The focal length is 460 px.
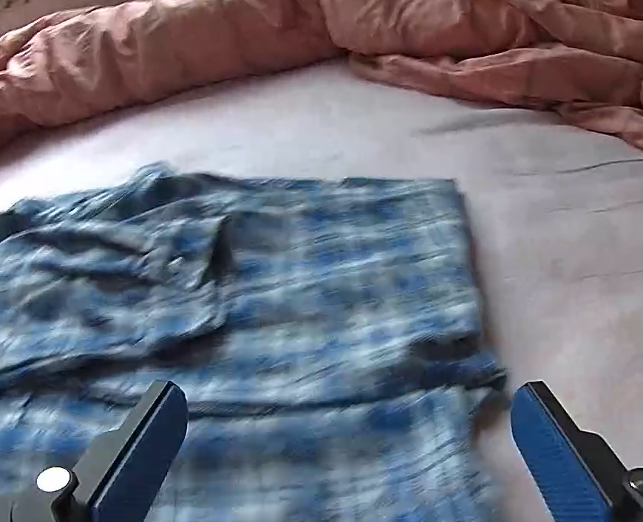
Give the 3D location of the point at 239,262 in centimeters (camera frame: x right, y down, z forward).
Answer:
(-6.0, 0.1, 32.8)

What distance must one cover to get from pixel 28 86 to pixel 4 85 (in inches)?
2.09

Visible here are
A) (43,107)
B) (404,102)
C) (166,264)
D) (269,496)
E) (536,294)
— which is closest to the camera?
(269,496)

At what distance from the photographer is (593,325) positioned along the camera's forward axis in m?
0.243

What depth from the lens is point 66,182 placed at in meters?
0.521

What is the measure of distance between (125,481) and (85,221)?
35.4 cm

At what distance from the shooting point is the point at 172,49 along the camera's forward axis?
2.243 feet

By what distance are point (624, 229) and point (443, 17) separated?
40.2 cm

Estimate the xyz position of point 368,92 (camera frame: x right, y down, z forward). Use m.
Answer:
(0.063, -0.234, 0.604)

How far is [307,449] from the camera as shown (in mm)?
205

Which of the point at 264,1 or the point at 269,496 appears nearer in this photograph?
the point at 269,496

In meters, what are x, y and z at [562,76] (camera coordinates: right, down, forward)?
(0.282, -0.221, 0.456)

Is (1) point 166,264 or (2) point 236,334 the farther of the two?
(1) point 166,264

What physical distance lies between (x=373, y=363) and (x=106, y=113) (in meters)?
0.731

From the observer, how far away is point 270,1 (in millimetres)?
700

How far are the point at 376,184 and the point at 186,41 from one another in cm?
51.3

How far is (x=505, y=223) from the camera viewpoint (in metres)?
0.333

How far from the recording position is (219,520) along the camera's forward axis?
0.598ft

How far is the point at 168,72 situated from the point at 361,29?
327 mm

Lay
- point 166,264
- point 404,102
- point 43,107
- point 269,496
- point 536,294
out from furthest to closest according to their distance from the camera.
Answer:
1. point 43,107
2. point 404,102
3. point 166,264
4. point 536,294
5. point 269,496

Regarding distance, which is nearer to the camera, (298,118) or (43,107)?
(298,118)

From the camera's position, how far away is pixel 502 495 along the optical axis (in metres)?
0.174

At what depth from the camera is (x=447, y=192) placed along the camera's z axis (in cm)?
35.4
